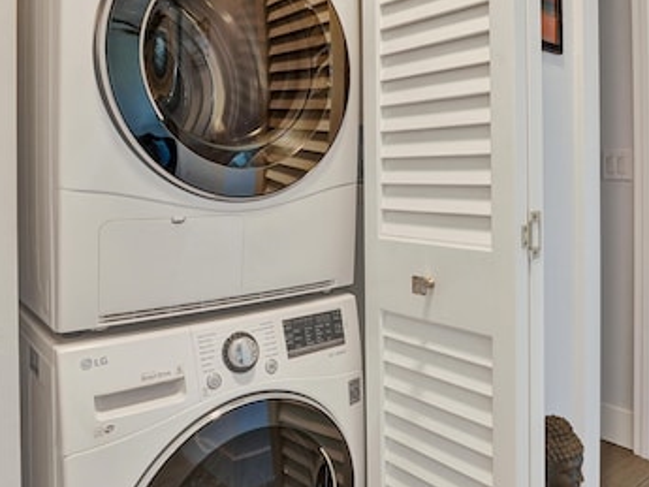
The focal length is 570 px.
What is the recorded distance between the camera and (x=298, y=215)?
3.81ft

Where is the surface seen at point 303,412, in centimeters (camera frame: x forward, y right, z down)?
(118, -3, 33)

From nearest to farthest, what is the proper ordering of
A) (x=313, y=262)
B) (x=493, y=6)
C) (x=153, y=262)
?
(x=493, y=6)
(x=153, y=262)
(x=313, y=262)

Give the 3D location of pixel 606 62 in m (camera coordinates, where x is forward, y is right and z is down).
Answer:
(2.13, 1.14, -0.72)

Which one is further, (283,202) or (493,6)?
(283,202)

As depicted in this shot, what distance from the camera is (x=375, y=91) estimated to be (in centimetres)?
111

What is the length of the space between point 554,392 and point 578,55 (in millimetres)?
936

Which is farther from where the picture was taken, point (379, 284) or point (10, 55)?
point (379, 284)

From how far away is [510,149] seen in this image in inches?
34.1

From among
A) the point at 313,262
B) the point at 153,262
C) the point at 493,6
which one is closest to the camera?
the point at 493,6

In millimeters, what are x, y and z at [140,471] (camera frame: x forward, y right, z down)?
(1008, -294, 365)

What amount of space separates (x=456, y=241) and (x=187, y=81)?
568 millimetres

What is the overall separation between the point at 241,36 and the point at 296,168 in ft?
0.90

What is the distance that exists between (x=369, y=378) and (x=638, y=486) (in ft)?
4.57

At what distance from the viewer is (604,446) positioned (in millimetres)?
2284

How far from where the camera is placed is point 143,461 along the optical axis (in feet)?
3.31

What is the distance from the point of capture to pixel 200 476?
109 cm

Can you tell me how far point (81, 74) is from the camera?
919mm

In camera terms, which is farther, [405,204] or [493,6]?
[405,204]

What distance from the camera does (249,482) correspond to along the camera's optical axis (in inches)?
45.2

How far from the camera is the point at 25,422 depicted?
108 centimetres

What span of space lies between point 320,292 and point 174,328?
33cm

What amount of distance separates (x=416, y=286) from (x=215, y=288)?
37 centimetres
